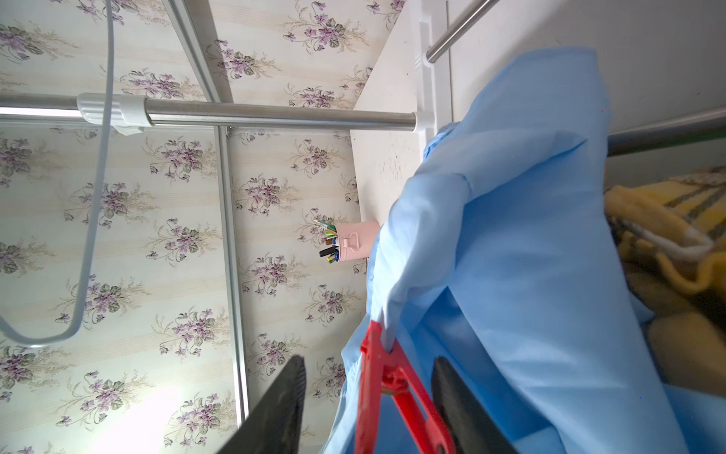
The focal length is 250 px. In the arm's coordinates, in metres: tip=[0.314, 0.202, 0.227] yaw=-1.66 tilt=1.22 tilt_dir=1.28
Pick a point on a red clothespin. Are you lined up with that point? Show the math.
Red clothespin: pixel (389, 375)
Going straight down, the gripper lands at: (517, 325)
Offset right in the picture: about 0.007 m (measured in the arm's xy plane; from this camera angle, the point appears left of the landing spot)
Offset up in the picture: about 0.003 m
Picture right, in the arm's axes = (cos(yaw), sin(yaw)) = (cos(-1.66), sin(-1.66)) = (-0.089, -0.996)
Picture up, in the arm's axes = (-sin(yaw), cos(yaw)) = (0.996, -0.089)
Move = offset right * picture right + offset up * picture up = 0.007 * (-0.089, -0.996) + 0.003 * (0.996, -0.089) = (0.002, -0.007) m
Target = tip + move = (0.314, 0.202) + (0.002, -0.007) = (0.316, 0.195) m
Distance to move = sqrt(0.002^2 + (-0.007)^2) = 0.007 m
Lined up (within 0.02 m)? 0.007 < 0.02, so yes
